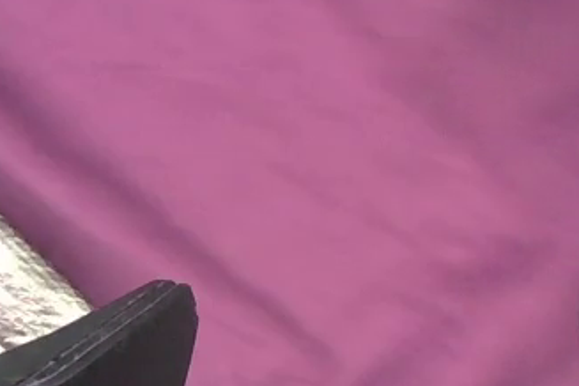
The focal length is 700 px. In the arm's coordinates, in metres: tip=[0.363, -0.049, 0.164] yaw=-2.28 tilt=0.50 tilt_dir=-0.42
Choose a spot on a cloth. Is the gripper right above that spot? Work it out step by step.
Cloth: at (378, 61)
Going straight down, the gripper lands at: (436, 105)
Error right in the picture ~ -0.024 m
Error up in the picture ~ 0.017 m
Picture right, in the arm's axes = (cos(yaw), sin(yaw)) = (cos(-2.28), sin(-2.28)) = (-0.651, -0.759)
Picture up, in the arm's axes = (-sin(yaw), cos(yaw)) = (0.759, -0.651)
Move = error right * picture right + error up * picture up = -0.024 * (-0.651, -0.759) + 0.017 * (0.759, -0.651) = (0.029, 0.007) m
Goal = tip + move = (0.363, -0.049) + (0.029, 0.007) = (0.392, -0.042) m
Length of the move = sqrt(0.029**2 + 0.007**2) = 0.030 m
Lined up (within 0.02 m)? 0.030 >= 0.02, so no
